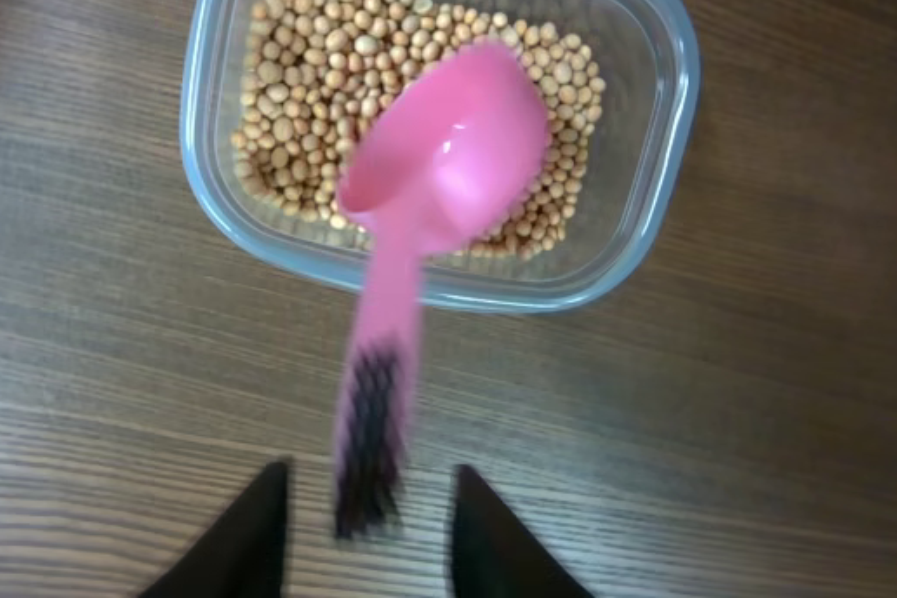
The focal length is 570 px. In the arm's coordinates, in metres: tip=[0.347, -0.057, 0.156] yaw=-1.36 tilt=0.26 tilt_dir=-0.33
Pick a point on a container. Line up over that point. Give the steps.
Container: at (617, 7)
Spot straight below the gripper: (322, 286)
Gap right in the picture: about 0.093 m
Gap up in the picture: about 0.105 m
Picture right, in the arm's axes = (cos(yaw), sin(yaw)) = (cos(-1.36), sin(-1.36)) = (0.209, -0.978)
Picture up, in the arm's axes = (-sin(yaw), cos(yaw)) = (0.978, 0.209)
Move = gap right * picture right + gap up * picture up = 0.093 * (0.209, -0.978) + 0.105 * (0.978, 0.209) = (0.122, -0.069) m
Goal = tip + move = (0.347, -0.057) + (0.122, -0.069) = (0.469, -0.126) m
Length of the move = sqrt(0.122^2 + (-0.069)^2) = 0.140 m
Lined up already (within 0.02 m)? 0.140 >= 0.02, so no
